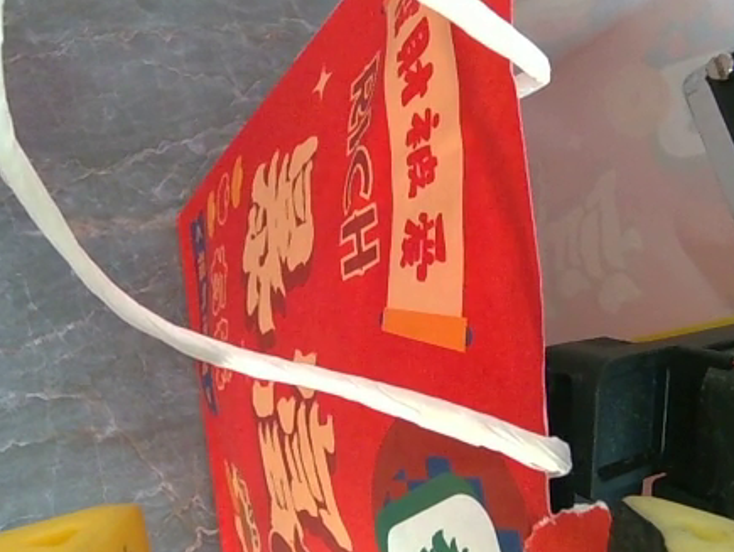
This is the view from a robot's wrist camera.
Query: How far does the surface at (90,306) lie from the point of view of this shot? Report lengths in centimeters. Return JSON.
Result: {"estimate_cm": 32.4}
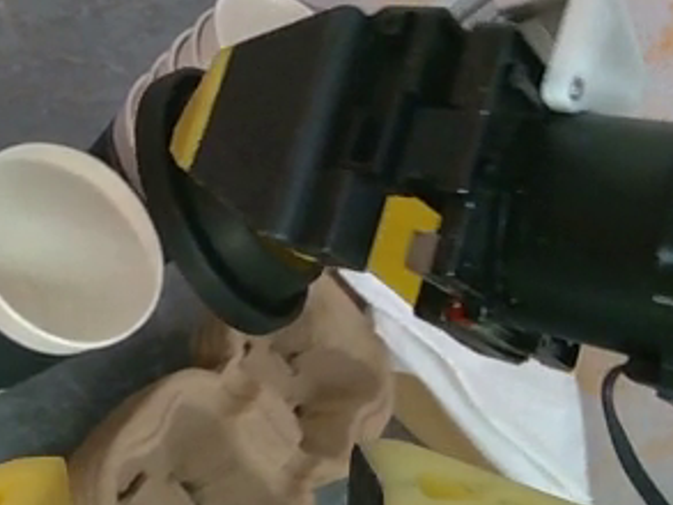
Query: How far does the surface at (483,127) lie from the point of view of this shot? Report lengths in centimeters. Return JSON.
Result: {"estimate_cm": 20.2}
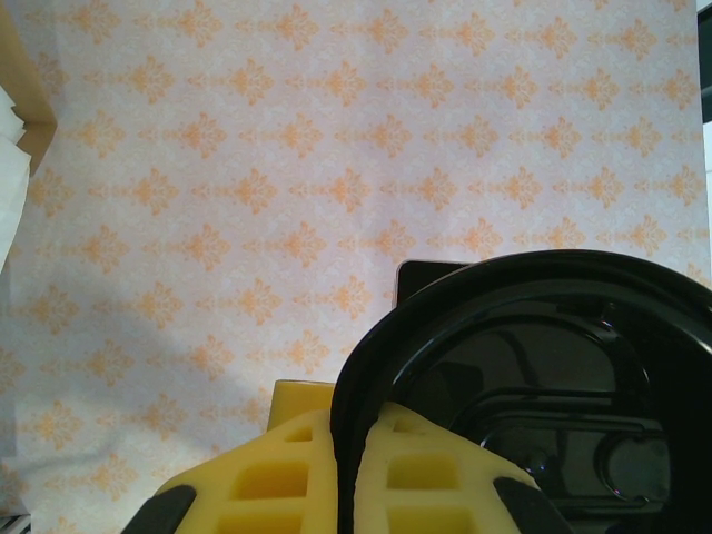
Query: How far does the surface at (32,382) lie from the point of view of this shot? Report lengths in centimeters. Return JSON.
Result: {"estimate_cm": 52.7}
